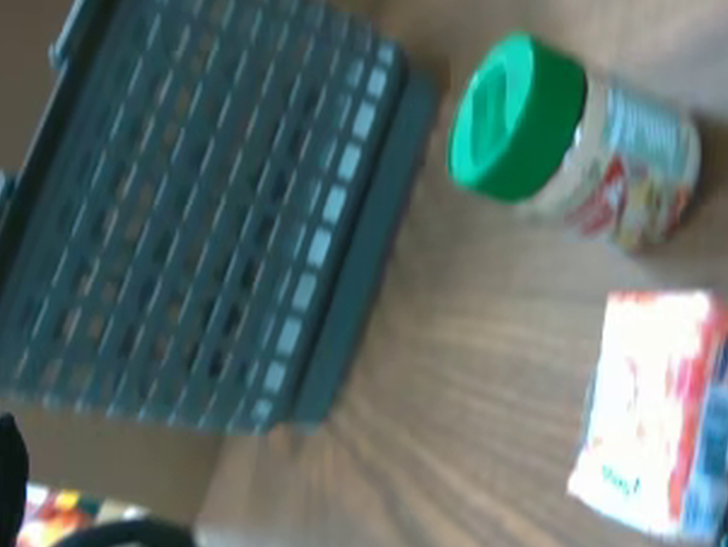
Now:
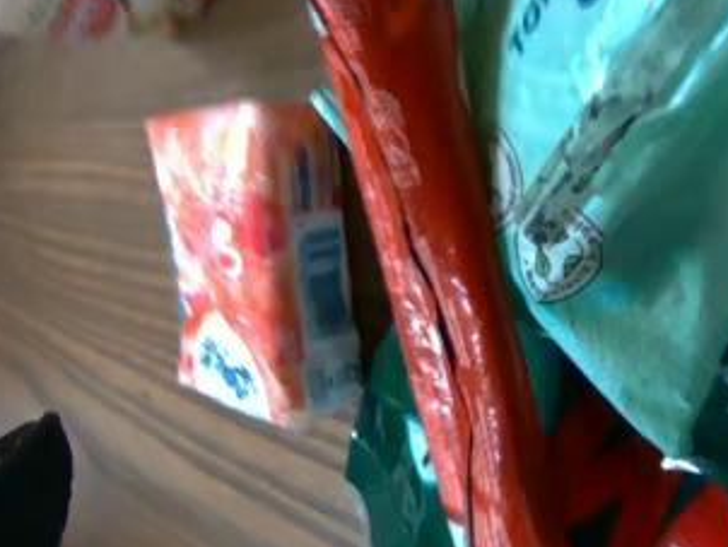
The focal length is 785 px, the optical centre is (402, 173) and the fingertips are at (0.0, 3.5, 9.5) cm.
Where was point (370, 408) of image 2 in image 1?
[727, 546]
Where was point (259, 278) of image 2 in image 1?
[671, 414]
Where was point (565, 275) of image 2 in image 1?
out of view
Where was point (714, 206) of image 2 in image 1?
out of view
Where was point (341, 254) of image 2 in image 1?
out of view
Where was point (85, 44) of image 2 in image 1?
[574, 239]
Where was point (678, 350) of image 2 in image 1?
out of view
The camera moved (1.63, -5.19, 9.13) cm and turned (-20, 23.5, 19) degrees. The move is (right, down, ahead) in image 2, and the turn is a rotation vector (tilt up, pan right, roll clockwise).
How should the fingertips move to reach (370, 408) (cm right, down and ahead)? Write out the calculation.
Same point in image 1: (727, 546)
Lens distortion: small
Corrected for the turn = (727, 546) rotated by (20, -23.5, -19) degrees = (424, 176)
Shift in y = 176 - 408 = -232 px
Pixels from centre = 176 - 173 = 3 px
Depth = (focal length * move down - pixels from centre * move ahead) / shift = (785 * (-5.19) - 3 * 9.13) / (-232) = (-4074.15 - 27.39) / (-232) = -4101.54 / (-232) = 17.7 cm
Right of the camera = (x - centre x) * depth / focal length = (370 - 402) * 17.7 / 785 = -0.7 cm
Down from the camera = (y - centre y) * depth / focal length = (408 - 173) * 17.7 / 785 = 5.3 cm
Offset = (right, down, depth) - fingertips = (-0.7, 5.3, 17.7) - (0.0, 3.5, 9.5) = (-0.7, 1.8, 8.2) cm
Is that point where the fingertips would close? no
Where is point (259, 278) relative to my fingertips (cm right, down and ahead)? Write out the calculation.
Same point in image 1: (671, 414)
Lens distortion: small
Corrected for the turn = (671, 414) rotated by (20, -23.5, -19) degrees = (353, 88)
Shift in y = 88 - 278 = -190 px
Pixels from centre = 88 - 173 = -85 px
Depth = (focal length * move down - pixels from centre * move ahead) / shift = (785 * (-5.19) - (-85) * 9.13) / (-190) = (-4074.15 - (-776.05)) / (-190) = -3298.1 / (-190) = 17.4 cm
Right of the camera = (x - centre x) * depth / focal length = (259 - 402) * 17.4 / 785 = -3.2 cm
Down from the camera = (y - centre y) * depth / focal length = (278 - 173) * 17.4 / 785 = 2.3 cm
Offset = (right, down, depth) - fingertips = (-3.2, 2.3, 17.4) - (0.0, 3.5, 9.5) = (-3.2, -1.2, 7.9) cm
Is that point where the fingertips would close? no
